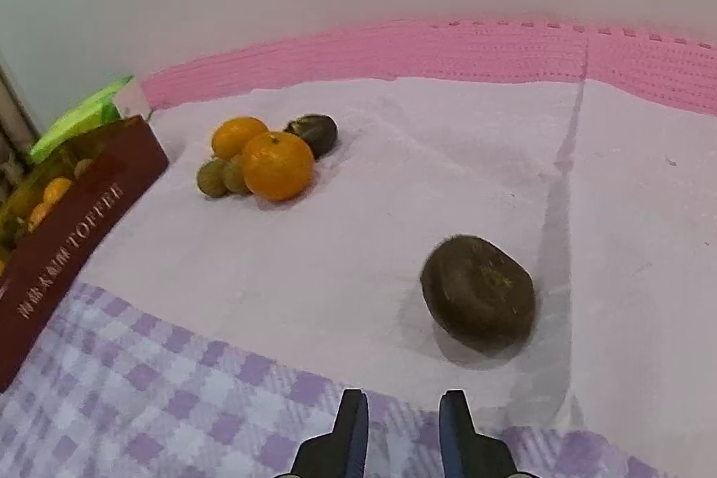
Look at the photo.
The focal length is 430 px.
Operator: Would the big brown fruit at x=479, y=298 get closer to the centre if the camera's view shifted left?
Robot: no
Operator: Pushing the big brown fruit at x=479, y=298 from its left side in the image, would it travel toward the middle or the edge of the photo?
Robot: the edge
